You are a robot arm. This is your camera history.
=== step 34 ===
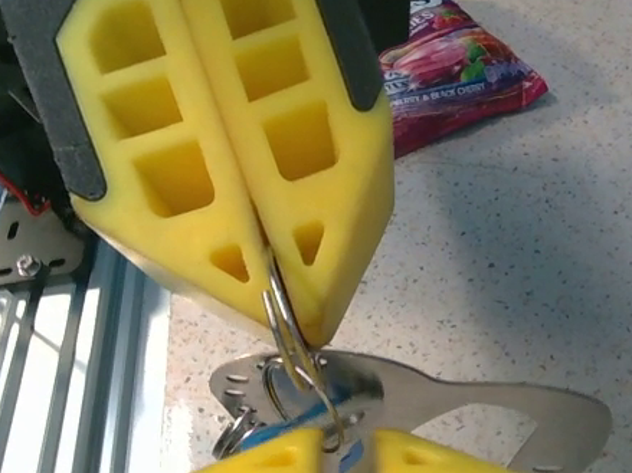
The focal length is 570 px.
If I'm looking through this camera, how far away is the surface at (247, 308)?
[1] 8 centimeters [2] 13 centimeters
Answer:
[1]
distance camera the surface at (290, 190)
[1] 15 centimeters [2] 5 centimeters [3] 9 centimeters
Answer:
[3]
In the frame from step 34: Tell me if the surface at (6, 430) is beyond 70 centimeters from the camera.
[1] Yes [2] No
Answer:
[2]
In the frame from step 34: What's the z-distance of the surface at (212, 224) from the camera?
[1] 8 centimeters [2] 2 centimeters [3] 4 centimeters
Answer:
[1]
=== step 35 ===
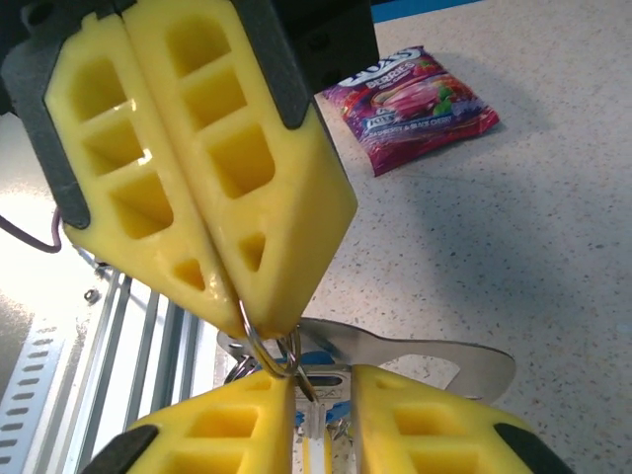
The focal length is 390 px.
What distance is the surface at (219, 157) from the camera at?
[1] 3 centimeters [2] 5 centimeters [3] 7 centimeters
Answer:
[3]
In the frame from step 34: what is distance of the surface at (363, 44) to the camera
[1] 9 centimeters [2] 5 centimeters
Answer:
[1]
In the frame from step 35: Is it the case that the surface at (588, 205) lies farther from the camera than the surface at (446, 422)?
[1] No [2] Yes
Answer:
[2]
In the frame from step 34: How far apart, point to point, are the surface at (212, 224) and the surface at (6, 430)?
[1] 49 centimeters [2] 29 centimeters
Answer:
[2]
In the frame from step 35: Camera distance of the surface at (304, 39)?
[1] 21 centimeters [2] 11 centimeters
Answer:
[2]
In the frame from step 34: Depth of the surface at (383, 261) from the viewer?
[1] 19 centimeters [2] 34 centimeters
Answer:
[2]
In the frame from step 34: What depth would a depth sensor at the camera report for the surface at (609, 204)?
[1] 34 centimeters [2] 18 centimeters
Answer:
[1]
